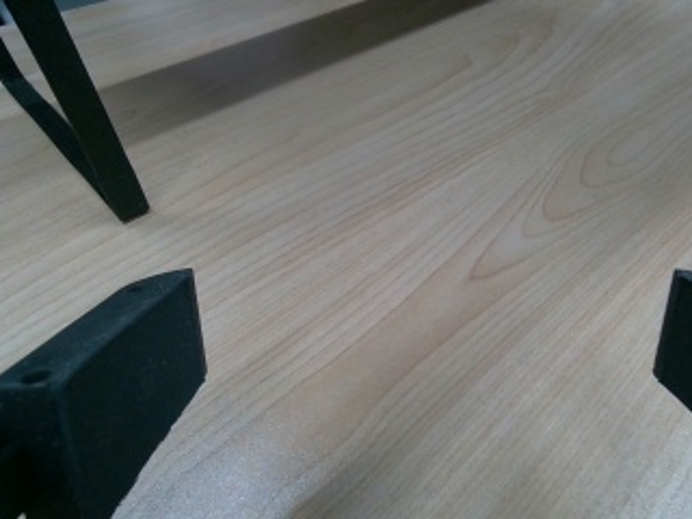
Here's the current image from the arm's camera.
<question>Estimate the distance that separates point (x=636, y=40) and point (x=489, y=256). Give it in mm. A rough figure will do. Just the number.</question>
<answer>318</answer>
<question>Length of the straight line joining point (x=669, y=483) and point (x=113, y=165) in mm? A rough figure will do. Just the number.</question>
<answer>246</answer>
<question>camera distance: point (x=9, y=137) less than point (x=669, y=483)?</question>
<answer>no</answer>
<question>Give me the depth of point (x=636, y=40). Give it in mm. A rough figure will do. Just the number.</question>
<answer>383</answer>
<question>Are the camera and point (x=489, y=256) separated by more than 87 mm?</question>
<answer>yes</answer>
